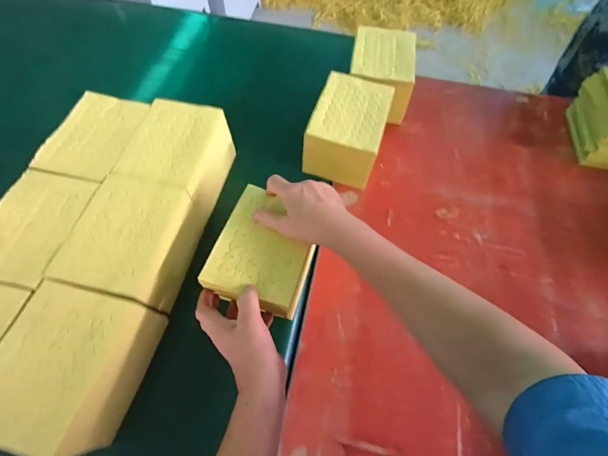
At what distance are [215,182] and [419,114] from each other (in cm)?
45.2

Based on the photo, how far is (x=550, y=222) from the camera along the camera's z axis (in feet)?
1.927

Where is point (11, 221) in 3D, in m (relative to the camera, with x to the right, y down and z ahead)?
(-0.388, -0.009, 0.437)

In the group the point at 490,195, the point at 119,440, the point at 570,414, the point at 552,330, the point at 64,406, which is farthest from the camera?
the point at 490,195

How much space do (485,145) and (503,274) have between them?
0.955 ft

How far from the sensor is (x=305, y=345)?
1.571ft

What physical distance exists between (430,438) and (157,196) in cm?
48.7

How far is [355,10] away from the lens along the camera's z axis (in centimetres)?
227.2

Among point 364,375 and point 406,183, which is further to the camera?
point 406,183

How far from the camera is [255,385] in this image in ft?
1.082

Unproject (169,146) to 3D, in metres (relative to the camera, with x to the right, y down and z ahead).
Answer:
(-0.207, -0.126, 0.509)

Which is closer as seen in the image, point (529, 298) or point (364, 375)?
point (364, 375)

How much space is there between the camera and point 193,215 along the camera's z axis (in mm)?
511

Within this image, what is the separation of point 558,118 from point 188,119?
758 millimetres

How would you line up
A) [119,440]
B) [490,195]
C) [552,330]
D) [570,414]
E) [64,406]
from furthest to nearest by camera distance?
[490,195]
[552,330]
[119,440]
[64,406]
[570,414]

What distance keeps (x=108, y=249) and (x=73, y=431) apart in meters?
0.199

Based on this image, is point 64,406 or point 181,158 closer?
point 64,406

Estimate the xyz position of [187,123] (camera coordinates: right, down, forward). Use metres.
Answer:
(-0.187, -0.167, 0.527)

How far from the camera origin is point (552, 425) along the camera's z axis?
0.768 ft

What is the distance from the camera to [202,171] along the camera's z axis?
515mm

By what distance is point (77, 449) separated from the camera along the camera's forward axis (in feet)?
1.128

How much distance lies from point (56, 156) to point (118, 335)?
0.962 feet

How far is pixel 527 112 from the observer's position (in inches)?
28.57
